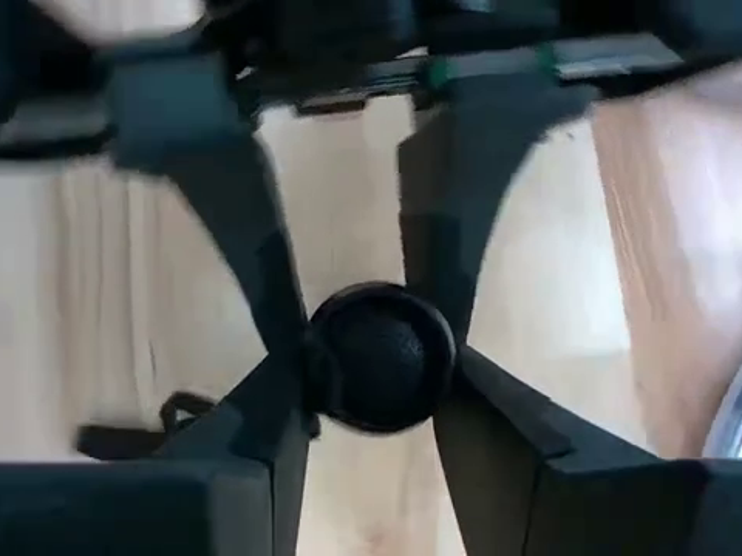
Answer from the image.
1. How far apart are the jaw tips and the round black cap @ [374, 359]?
0.023 m
